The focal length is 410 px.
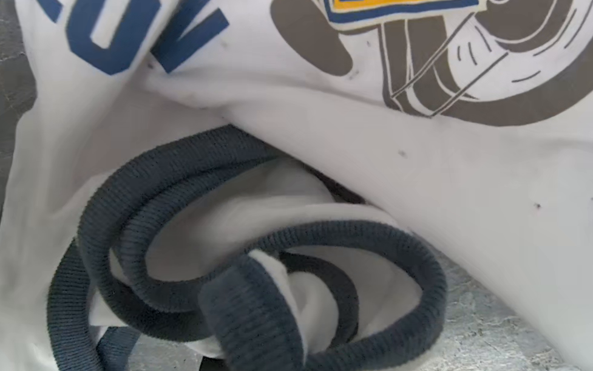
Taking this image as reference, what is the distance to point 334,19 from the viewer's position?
14.9 cm

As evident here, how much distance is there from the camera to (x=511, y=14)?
148mm

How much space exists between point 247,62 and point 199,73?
18mm

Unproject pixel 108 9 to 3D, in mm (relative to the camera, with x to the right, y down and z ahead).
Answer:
(-60, -53, 129)

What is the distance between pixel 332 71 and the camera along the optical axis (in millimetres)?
150

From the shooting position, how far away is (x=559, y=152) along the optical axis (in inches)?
5.78

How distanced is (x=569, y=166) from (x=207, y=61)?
132mm

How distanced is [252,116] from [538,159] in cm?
10.3

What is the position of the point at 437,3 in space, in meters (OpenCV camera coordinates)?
(0.051, -0.061, 0.150)

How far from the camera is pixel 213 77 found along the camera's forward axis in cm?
14.7

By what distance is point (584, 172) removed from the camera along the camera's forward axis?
0.146m

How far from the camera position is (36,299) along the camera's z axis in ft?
0.542

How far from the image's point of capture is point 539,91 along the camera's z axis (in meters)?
0.149

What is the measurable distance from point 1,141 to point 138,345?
12.2 cm

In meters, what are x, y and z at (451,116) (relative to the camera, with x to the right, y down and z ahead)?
(0.057, -0.024, 0.152)

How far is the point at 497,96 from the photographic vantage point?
150mm

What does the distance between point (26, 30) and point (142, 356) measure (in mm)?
136

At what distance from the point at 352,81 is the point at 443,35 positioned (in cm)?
3.6
